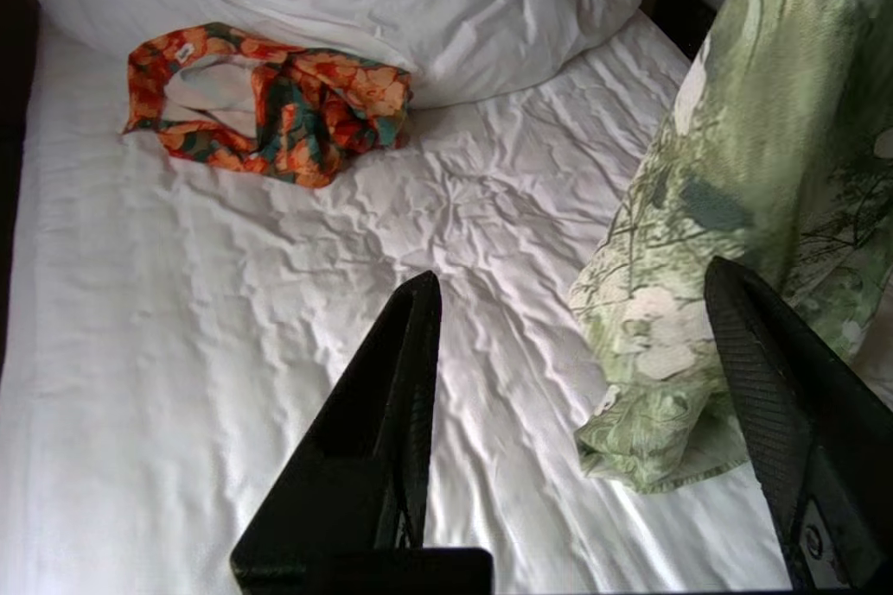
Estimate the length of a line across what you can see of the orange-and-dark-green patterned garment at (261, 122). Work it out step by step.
Actual span ≈ 20.2 cm
Endpoints: (250, 171), (280, 44)
Span in pixels = √((280 - 250)² + (171 - 44)²) = 130 px
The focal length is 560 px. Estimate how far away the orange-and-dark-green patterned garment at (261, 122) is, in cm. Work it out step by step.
Distance from the camera = focal length · actual span / span in pixels = 560 · 20.2 / 130 = 87.0 cm
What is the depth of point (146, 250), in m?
0.754
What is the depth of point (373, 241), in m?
0.796
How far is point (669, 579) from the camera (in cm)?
55.2
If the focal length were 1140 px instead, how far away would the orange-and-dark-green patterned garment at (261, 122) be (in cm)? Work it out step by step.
Distance from the camera = focal length · actual span / span in pixels = 1140 · 20.2 / 130 = 177.1 cm
